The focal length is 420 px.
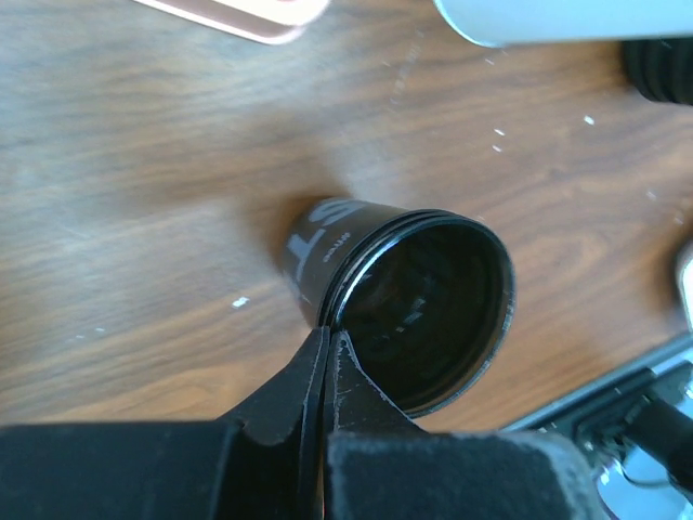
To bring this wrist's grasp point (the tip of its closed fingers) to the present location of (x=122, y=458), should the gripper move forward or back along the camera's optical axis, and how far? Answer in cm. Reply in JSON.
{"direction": "back", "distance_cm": 11.7}

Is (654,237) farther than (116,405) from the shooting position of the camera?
Yes

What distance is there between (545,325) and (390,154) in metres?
0.235

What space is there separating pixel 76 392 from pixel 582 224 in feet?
1.238

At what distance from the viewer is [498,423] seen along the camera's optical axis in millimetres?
417

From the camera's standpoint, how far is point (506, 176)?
0.294 meters

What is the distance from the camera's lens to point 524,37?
21.3 cm

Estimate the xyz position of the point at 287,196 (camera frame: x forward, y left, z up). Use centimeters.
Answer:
(23.5, 3.7, 3.7)

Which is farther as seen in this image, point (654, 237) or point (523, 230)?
point (654, 237)

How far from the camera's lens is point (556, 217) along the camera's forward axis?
332 mm

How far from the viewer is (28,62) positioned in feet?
0.552

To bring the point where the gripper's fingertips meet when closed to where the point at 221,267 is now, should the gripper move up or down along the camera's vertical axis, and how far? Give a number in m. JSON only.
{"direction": "up", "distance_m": 0.022}

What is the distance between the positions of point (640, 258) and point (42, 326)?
1.564 ft

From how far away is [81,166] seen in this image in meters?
0.190

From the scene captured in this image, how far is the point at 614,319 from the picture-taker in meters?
0.428

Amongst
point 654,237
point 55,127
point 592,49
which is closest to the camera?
point 55,127

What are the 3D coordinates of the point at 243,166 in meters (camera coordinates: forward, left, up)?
(0.219, 0.057, 0.050)

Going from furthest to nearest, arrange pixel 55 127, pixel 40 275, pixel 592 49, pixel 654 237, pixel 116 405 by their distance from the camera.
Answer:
pixel 654 237 > pixel 592 49 > pixel 116 405 > pixel 40 275 > pixel 55 127

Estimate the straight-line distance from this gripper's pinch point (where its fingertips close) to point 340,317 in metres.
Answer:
0.007

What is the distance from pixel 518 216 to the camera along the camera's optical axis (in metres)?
0.314

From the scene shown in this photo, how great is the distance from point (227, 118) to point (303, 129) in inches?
1.55

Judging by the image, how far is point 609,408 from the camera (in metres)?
0.481

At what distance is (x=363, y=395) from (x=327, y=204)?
0.514 feet

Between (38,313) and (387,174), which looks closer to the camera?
(38,313)

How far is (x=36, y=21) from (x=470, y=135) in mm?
225

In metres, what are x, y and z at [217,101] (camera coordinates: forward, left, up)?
(0.202, 0.066, 0.078)

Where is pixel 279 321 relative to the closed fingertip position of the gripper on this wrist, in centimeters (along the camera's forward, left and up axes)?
(11.7, 3.8, -1.2)
